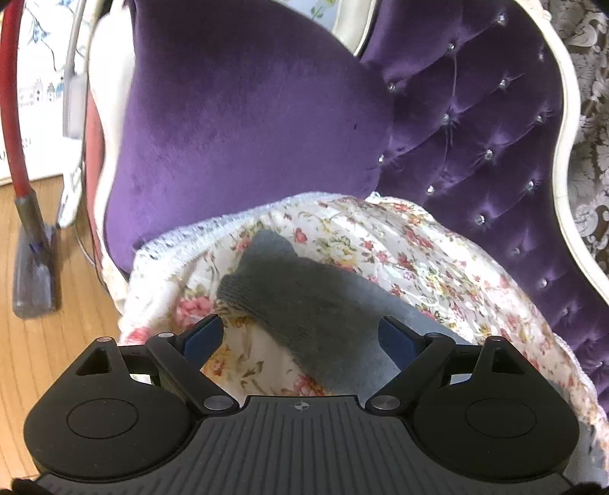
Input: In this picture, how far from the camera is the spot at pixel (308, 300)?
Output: roughly 183 millimetres
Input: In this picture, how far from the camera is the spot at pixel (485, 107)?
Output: roughly 325 millimetres
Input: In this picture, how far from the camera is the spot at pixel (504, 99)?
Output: roughly 309 millimetres
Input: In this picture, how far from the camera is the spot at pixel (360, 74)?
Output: roughly 281 millimetres
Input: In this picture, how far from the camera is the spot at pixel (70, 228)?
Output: roughly 541 millimetres
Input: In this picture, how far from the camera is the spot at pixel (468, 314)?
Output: roughly 270 millimetres
